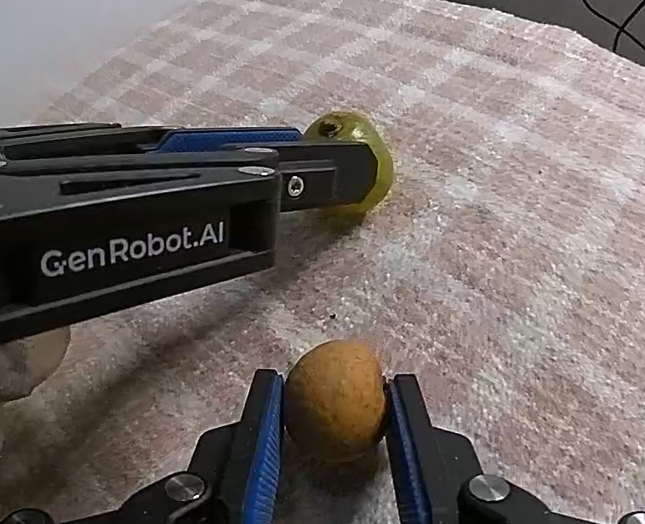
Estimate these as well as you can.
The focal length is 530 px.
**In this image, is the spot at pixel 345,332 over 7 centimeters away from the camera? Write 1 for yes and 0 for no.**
1

